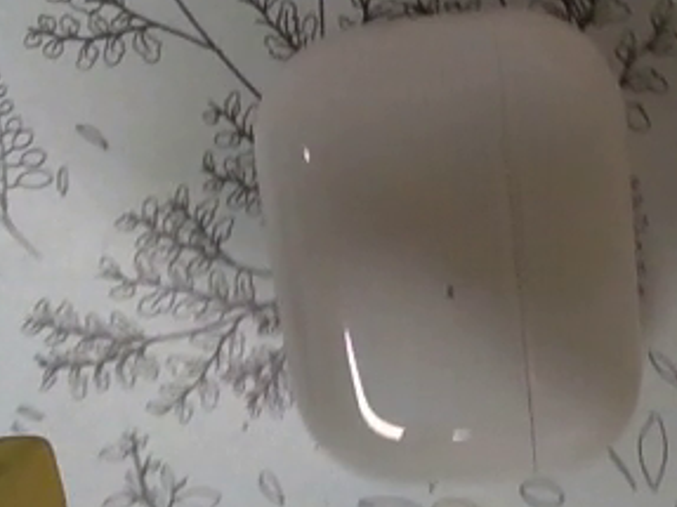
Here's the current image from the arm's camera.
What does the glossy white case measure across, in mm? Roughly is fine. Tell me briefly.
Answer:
Close to 47 mm.
